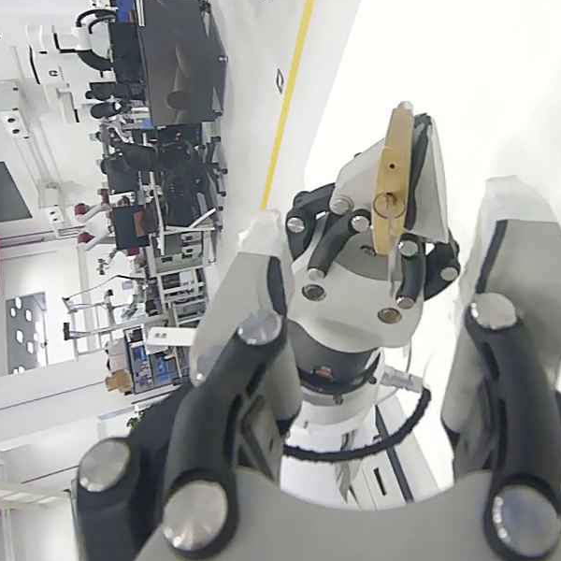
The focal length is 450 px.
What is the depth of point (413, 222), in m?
0.180
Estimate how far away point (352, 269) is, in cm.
21.2
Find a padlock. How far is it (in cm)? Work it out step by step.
Location: (394, 166)
Edge pixels: (385, 253), (399, 105)
Apparent size = √((399 − 385)² + (253 − 105)²) = 149 px
True size ≈ 5.6 cm
Distance = focal length × true size / apparent size = 450 × 5.6 / 149 = 16.9 cm
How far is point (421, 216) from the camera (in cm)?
17.9
